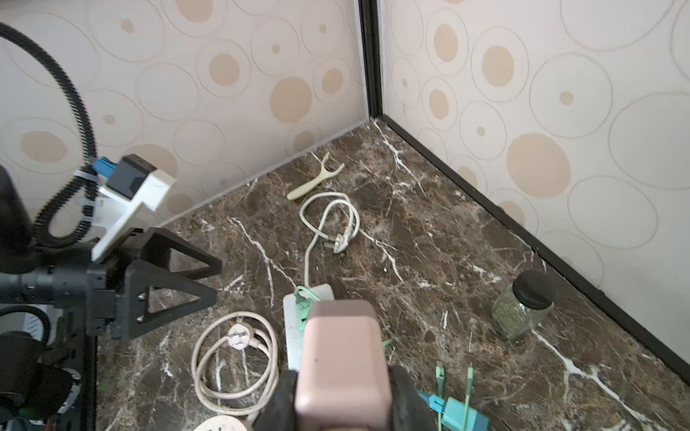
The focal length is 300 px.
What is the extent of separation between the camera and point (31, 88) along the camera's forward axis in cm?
46.6

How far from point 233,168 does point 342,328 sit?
705 mm

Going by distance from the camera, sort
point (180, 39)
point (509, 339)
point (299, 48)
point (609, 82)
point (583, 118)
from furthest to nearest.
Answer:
point (299, 48), point (180, 39), point (509, 339), point (583, 118), point (609, 82)

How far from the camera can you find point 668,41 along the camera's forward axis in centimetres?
28.3

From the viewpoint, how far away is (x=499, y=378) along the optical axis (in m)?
0.391

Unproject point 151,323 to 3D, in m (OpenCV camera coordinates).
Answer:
(-0.179, 0.094, 0.275)

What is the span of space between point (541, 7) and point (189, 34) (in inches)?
21.53

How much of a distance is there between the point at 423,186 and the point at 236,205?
15.85 inches

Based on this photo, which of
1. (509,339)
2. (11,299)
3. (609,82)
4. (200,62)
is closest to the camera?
(11,299)

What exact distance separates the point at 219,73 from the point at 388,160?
385 millimetres

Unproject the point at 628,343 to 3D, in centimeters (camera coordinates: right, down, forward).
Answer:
(37.4, 15.9, 39.3)

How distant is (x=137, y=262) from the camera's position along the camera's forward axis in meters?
0.263

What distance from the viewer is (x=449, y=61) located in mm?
534

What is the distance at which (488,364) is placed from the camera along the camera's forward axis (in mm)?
403

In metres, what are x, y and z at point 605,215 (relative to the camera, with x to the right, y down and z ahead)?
(0.360, 0.000, 0.411)

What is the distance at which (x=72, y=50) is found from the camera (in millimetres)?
464

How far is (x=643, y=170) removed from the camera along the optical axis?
350 millimetres

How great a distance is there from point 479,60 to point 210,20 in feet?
1.537

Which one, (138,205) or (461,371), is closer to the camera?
(138,205)

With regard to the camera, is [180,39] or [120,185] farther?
[180,39]

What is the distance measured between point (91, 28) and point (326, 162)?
448mm

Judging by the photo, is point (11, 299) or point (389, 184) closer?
point (11, 299)

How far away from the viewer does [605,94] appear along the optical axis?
348 mm
